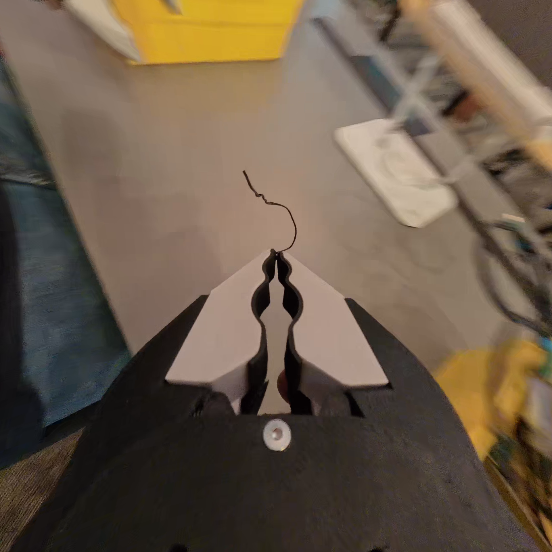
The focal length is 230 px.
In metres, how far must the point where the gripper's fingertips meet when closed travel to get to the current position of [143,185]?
0.22

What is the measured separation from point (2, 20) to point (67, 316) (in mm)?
391

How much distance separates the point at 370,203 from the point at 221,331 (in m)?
0.38

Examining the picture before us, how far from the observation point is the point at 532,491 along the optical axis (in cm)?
22.1

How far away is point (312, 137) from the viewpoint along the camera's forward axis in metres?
0.39

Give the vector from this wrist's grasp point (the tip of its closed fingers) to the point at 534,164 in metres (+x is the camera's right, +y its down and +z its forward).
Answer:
(2.628, -1.119, 2.204)

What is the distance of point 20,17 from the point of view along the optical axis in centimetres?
30.3

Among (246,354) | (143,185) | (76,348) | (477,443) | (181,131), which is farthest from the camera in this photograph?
(181,131)

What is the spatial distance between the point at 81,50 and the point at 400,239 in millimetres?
529

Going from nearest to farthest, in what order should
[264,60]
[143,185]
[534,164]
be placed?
[143,185], [264,60], [534,164]

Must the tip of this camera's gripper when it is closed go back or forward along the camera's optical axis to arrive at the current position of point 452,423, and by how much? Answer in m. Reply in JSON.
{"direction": "back", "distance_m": 0.097}

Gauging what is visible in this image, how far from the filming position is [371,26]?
7.643 feet

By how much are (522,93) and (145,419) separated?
41.4cm

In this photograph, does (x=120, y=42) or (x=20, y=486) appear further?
(x=20, y=486)

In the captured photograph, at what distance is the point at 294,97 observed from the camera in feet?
1.37

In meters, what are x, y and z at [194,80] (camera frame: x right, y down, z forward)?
(-0.126, -0.302, 0.358)

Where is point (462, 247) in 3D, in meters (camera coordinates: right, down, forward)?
(0.333, -0.051, 0.412)

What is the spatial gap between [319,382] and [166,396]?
0.04 metres

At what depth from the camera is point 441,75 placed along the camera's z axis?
244.4 centimetres

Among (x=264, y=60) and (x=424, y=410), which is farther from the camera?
(x=264, y=60)

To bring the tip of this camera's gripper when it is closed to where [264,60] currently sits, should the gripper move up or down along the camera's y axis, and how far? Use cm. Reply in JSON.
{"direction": "up", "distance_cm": 38.6}

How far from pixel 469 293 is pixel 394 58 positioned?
294.7 cm

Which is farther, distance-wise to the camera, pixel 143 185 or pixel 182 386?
pixel 143 185

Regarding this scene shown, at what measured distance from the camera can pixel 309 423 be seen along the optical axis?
0.05 meters

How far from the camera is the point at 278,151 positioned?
0.36 meters

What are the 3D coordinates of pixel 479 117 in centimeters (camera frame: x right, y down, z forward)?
(205.7, -159.6, 233.5)

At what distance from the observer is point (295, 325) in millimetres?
82
